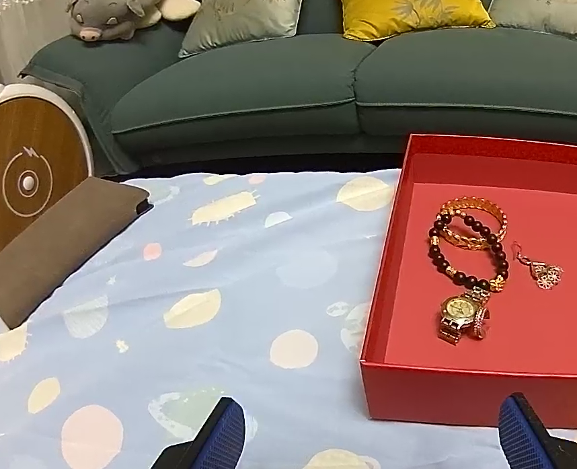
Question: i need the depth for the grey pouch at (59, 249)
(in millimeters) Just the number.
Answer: 391

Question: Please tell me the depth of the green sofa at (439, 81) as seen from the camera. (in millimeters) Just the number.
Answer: 774

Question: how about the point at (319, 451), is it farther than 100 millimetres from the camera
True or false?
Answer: True

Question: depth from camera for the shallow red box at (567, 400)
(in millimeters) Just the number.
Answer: 141

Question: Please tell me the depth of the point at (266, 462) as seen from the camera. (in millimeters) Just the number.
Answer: 186

